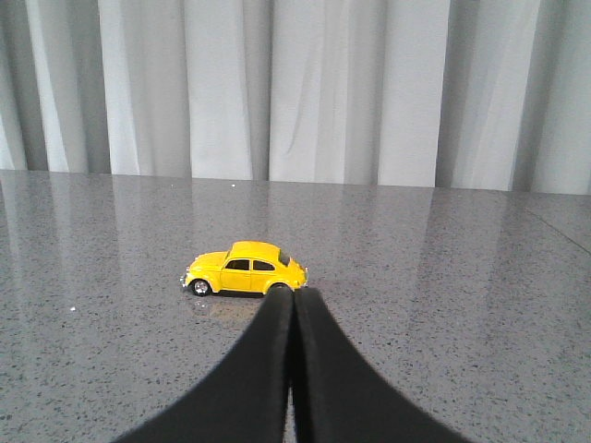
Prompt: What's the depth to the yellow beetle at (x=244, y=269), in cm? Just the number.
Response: 39.0

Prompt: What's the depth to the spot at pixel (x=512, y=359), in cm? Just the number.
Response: 33.0

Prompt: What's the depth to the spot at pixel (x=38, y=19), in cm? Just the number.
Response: 66.9

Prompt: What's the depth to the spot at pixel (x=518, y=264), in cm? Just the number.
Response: 48.4

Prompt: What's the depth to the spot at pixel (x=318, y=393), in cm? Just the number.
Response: 6.9

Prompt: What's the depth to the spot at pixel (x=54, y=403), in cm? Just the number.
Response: 27.0

